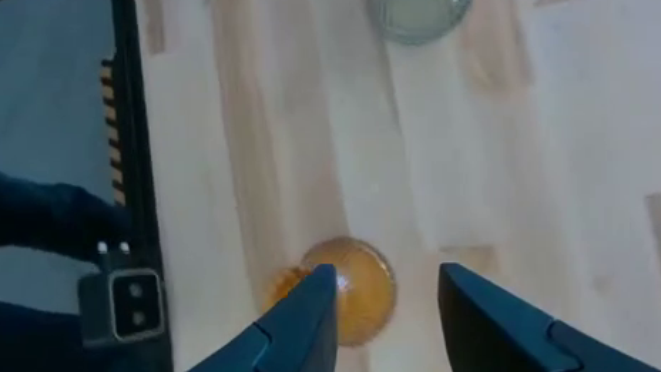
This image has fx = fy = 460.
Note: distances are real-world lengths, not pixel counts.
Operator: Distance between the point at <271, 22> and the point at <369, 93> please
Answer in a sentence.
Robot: The Euclidean distance from the point at <271, 22> to the point at <369, 93> measures 9.3 cm.
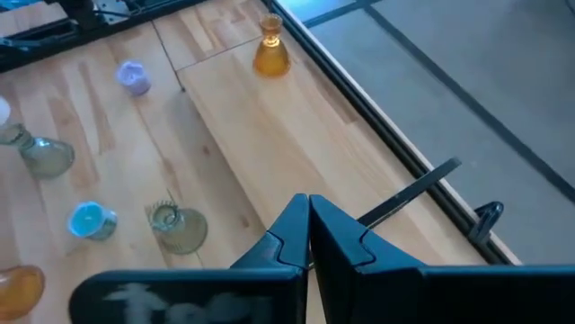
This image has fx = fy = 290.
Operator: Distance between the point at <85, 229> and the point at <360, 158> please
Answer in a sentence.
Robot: The Euclidean distance from the point at <85, 229> to the point at <360, 158> measures 41.0 cm.
